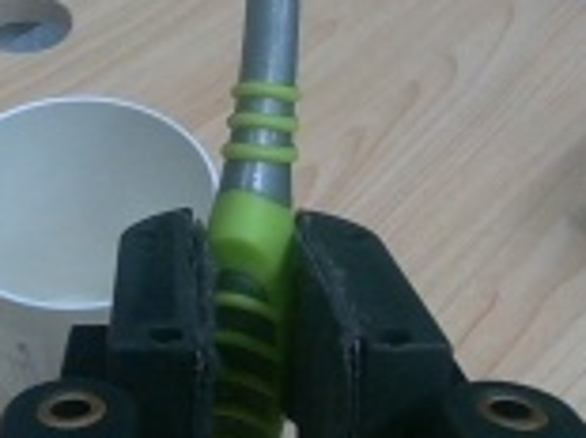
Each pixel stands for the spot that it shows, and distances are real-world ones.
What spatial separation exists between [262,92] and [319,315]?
2.9 centimetres

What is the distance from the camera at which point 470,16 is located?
471mm

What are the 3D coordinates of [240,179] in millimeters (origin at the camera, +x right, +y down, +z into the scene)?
(-7, -5, 103)

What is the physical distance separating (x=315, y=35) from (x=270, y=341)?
1.161 feet

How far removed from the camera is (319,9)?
0.453 metres

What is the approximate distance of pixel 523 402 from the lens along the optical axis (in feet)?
0.252

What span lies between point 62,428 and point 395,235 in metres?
0.292

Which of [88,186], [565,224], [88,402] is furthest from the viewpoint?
[565,224]

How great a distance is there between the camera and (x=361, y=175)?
0.374 meters

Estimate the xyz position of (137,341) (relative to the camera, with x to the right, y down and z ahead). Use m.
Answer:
(-0.015, 0.012, 0.077)

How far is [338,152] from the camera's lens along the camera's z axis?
381 mm

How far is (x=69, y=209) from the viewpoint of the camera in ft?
0.834

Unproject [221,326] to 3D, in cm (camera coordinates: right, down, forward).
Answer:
(-0.9, 1.3, 9.9)

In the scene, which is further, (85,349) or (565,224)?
(565,224)

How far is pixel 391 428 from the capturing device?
0.080 metres

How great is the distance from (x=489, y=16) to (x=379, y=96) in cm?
10.2

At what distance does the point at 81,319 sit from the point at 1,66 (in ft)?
0.761

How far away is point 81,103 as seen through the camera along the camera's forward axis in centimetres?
23.2

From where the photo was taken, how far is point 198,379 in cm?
7.7

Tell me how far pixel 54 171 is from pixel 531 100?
0.884 ft

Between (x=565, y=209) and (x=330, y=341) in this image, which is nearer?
(x=330, y=341)

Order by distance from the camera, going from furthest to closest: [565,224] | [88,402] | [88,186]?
[565,224] → [88,186] → [88,402]
